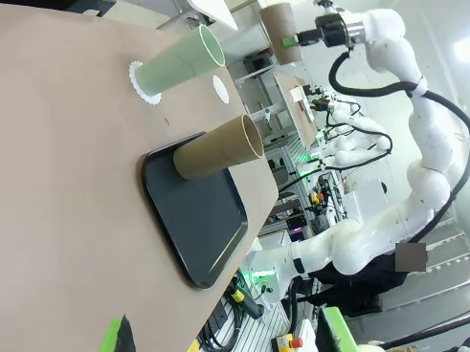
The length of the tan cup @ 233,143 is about 17 cm.
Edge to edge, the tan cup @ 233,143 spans 7 cm.
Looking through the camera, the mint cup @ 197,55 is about 58 cm away.
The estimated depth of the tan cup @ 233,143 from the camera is 59 cm.
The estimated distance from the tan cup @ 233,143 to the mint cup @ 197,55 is 17 cm.
